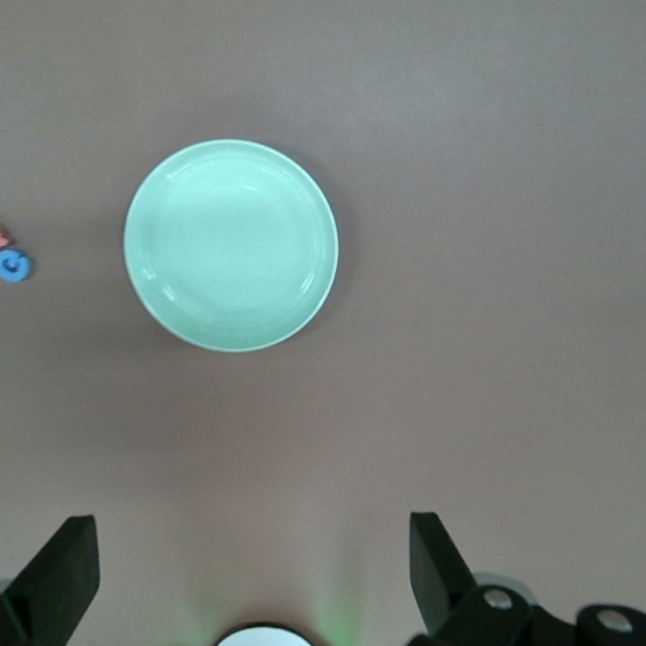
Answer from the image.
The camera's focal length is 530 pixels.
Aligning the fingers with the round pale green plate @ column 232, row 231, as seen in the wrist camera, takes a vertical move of 0.113 m up.
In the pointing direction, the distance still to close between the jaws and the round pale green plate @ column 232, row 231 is 0.359 m.
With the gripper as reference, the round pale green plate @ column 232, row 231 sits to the left.
